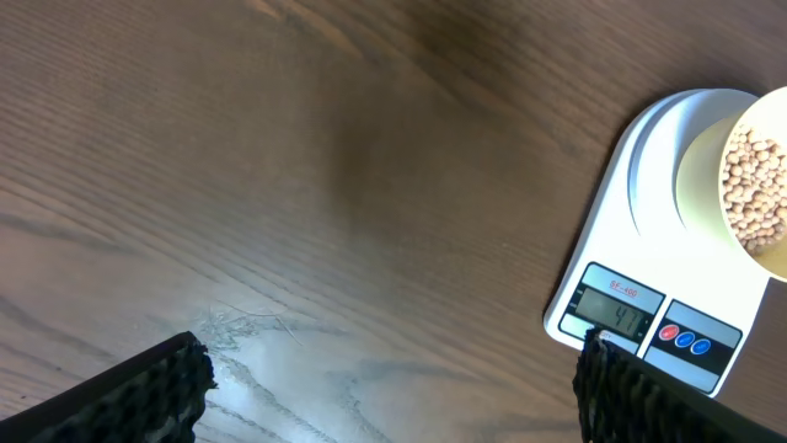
By how much, and which way, is the display at (619,315) off to the side of the gripper? -> Right by 16.1 centimeters
What's the sideways correction so the jaws line up with the bowl at (701,170)? -> Right by 18.6 centimeters
Measure the sideways offset of the scale at (657,284) from the jaws. -> Right by 18.9 centimeters
How much further along its pointing direction must the tool tip go to reach the level of the scale at (657,284)? -> 16.8 centimeters
depth of the display at (619,315) -> 28.6 centimeters
Would a 40 centimeters advance of the TCP along its approach vector fall short of the bowl at (701,170)? -> No
